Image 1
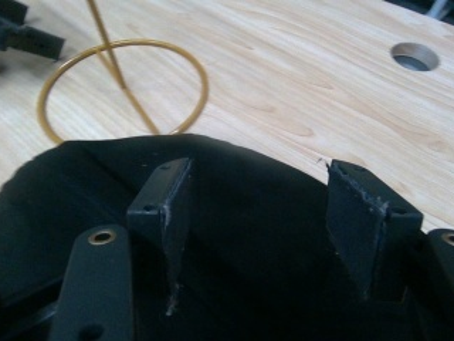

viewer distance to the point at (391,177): 25 centimetres
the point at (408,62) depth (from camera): 33 centimetres
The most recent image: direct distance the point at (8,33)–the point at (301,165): 28 centimetres
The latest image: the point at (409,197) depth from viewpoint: 24 centimetres
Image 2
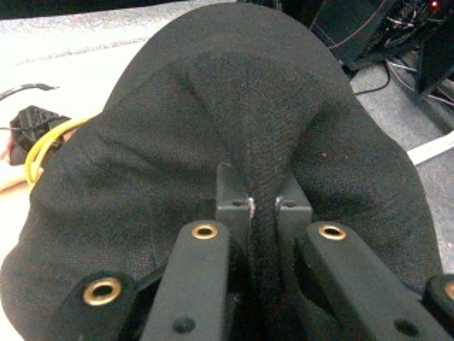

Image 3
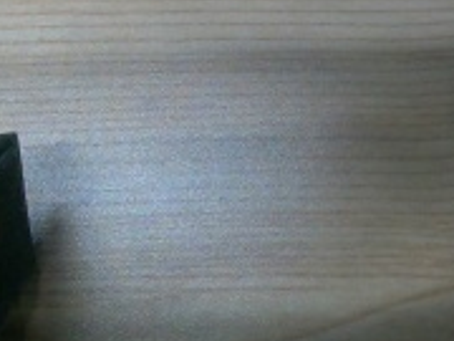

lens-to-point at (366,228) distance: 13 centimetres
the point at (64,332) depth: 13 centimetres
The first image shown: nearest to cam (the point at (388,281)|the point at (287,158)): the point at (388,281)
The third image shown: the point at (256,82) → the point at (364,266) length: 5 centimetres
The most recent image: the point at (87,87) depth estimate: 14 centimetres
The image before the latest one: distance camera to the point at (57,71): 52 centimetres
